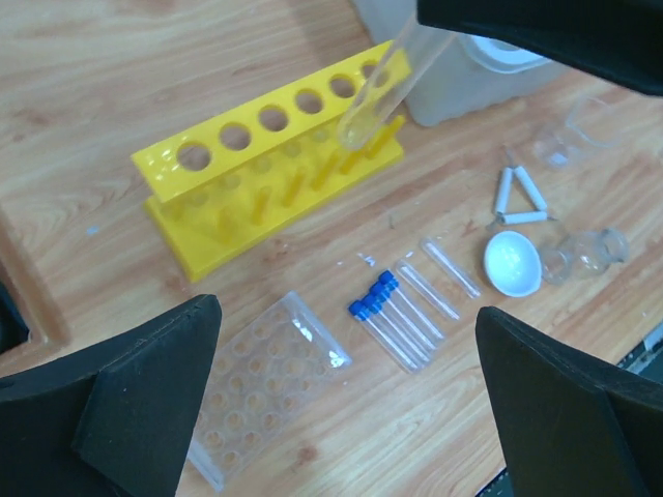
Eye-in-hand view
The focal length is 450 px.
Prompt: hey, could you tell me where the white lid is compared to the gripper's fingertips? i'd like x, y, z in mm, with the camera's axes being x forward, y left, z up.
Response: (178, -118, 161)

